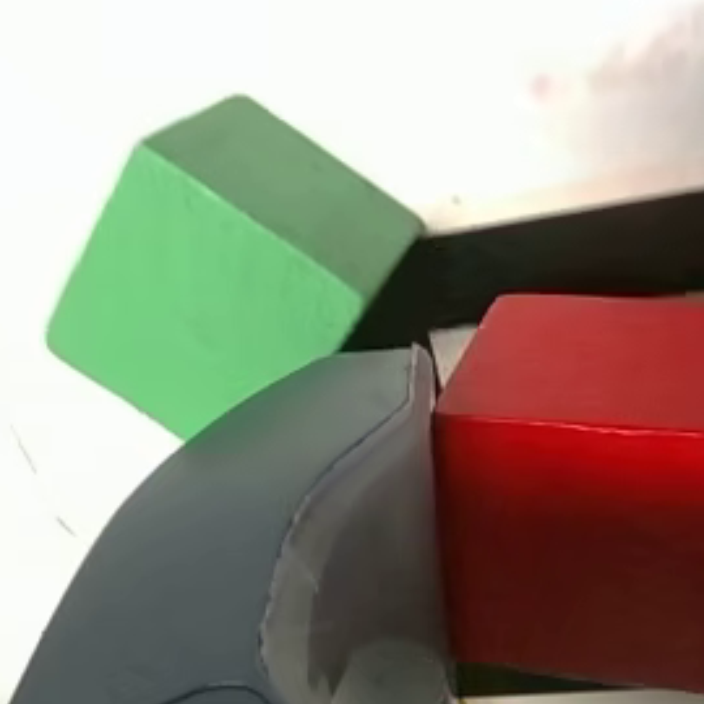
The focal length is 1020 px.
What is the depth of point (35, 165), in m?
0.191
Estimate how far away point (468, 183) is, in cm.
17.7
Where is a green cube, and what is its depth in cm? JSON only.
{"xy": [241, 251], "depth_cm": 14.7}
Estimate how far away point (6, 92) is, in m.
0.185
